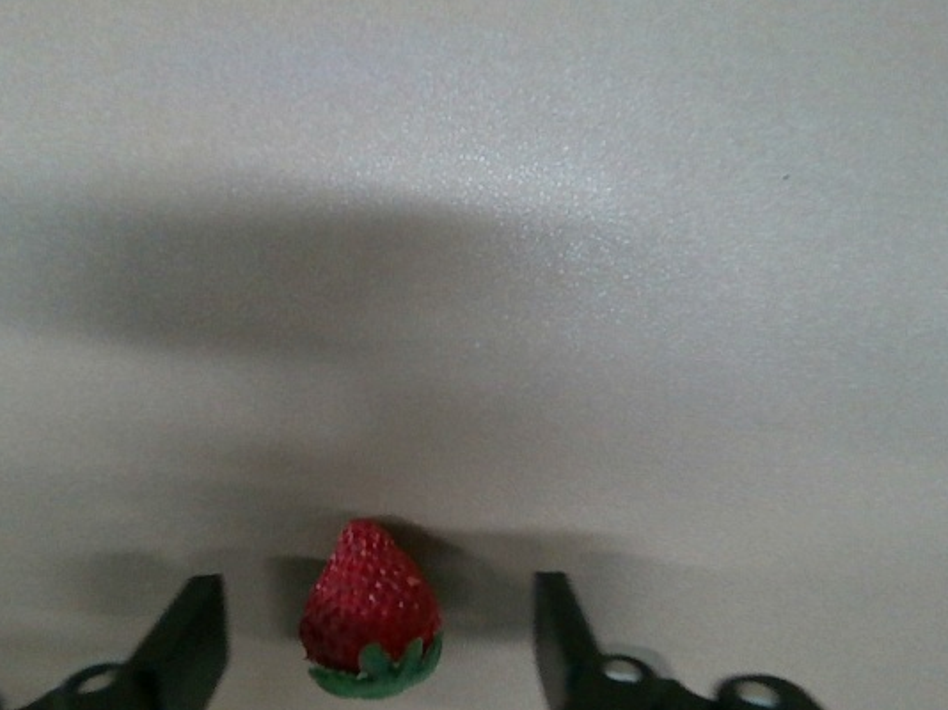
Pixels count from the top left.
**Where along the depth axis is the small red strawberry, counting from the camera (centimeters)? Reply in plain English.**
The depth is 14.3 cm.

